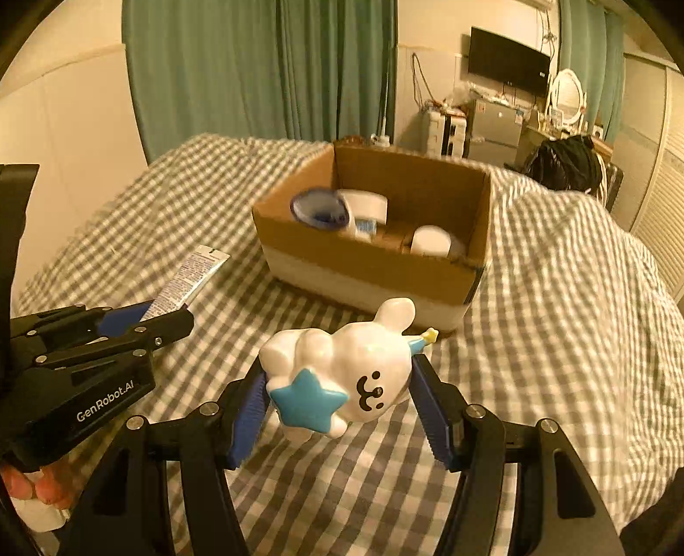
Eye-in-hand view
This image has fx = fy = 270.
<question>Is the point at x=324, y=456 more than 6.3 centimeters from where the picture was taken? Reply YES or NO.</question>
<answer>YES</answer>
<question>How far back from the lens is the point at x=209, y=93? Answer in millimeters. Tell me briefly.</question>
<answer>The distance between the lens and the point at x=209, y=93 is 961 millimeters.</answer>
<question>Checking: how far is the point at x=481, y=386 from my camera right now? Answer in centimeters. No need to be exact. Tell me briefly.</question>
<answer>The point at x=481, y=386 is at a depth of 17 centimeters.</answer>
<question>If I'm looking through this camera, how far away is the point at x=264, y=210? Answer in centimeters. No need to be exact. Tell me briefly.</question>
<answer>The depth of the point at x=264, y=210 is 26 centimeters.</answer>
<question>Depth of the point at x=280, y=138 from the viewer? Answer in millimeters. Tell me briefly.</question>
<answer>Seen from the camera, the point at x=280, y=138 lies at a depth of 1978 millimeters.</answer>
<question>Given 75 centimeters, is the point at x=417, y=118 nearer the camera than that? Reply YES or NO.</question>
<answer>NO</answer>
